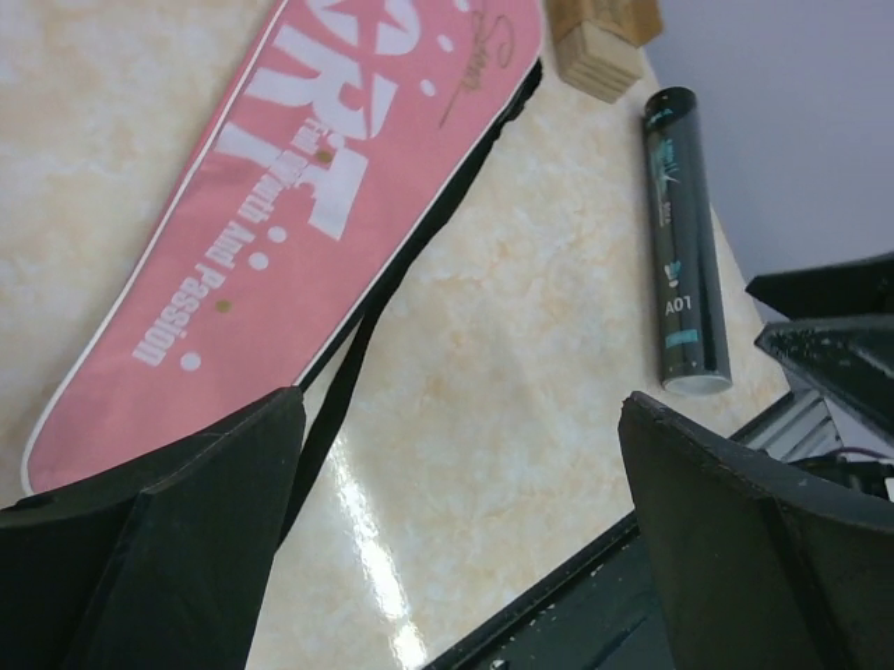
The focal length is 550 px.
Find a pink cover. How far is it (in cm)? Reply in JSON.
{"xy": [358, 103], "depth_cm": 43.9}
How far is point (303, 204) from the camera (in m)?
0.382
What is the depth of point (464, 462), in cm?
43.2
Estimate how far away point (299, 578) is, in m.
0.341
